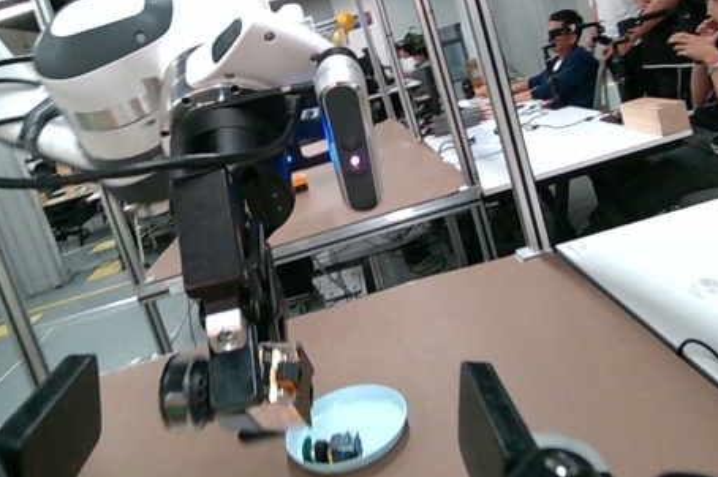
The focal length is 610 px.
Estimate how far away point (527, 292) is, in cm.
118.0
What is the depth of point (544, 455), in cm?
10.7
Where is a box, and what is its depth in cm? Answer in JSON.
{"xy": [646, 116], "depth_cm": 211.4}
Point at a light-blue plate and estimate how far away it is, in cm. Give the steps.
Pixel: (369, 409)
Edge pixels: (286, 450), (406, 410)
Size in pixels = √((406 - 286)² + (450 - 410)²) = 126 px
Actual size ≈ 18.2 cm
Distance = focal length × actual size / size in pixels = 610 × 18.2 / 126 = 88.1 cm
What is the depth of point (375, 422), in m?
0.887
